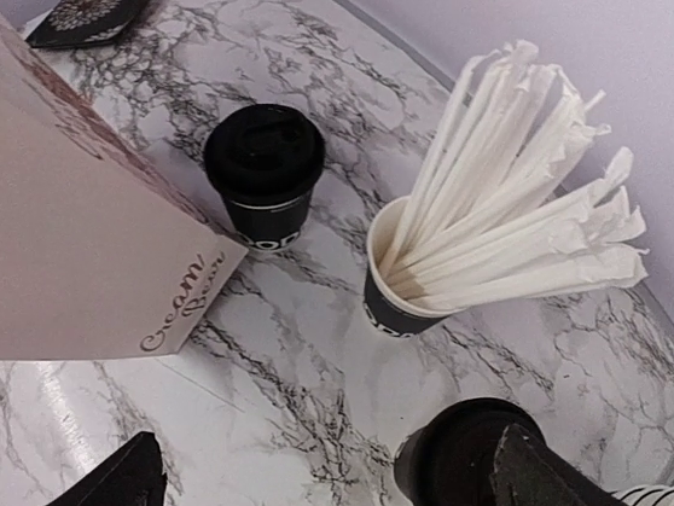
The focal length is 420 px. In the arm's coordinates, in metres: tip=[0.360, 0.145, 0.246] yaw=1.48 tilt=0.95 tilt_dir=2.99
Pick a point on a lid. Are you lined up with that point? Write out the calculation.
Lid: at (265, 155)
Going straight down, the gripper lands at: (302, 457)
Gap right in the image ≈ -0.032 m
Gap up in the image ≈ 0.191 m
Image right, in the arm's axes = (cos(yaw), sin(yaw)) = (cos(1.48), sin(1.48)) = (0.091, 0.996)
Image up, in the arm's axes = (-sin(yaw), cos(yaw)) = (-0.996, 0.091)
Move = gap right × image right + gap up × image up = -0.032 × (0.091, 0.996) + 0.191 × (-0.996, 0.091) = (-0.193, -0.014) m
Goal = tip + move = (0.360, 0.145) + (-0.193, -0.014) = (0.167, 0.131) m
Distance to move = √((-0.193)² + (-0.014)²) = 0.194 m
Lined up (within 0.02 m)? 0.194 ≥ 0.02, so no
